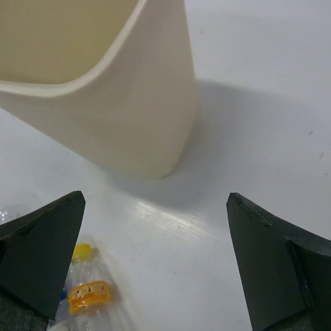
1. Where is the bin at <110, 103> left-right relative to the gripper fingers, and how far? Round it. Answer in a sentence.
I need to move sideways to line up with the bin at <110, 103>, and the move is 4 cm left.
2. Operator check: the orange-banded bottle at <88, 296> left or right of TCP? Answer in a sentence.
With the gripper as reference, the orange-banded bottle at <88, 296> sits to the left.
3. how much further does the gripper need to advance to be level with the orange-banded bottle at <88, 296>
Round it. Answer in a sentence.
Moving straight along its axis, the tool tip reaches the level of the orange-banded bottle at <88, 296> after 1 cm.
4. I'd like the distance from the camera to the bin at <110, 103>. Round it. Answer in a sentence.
The distance between the lens and the bin at <110, 103> is 23 cm.
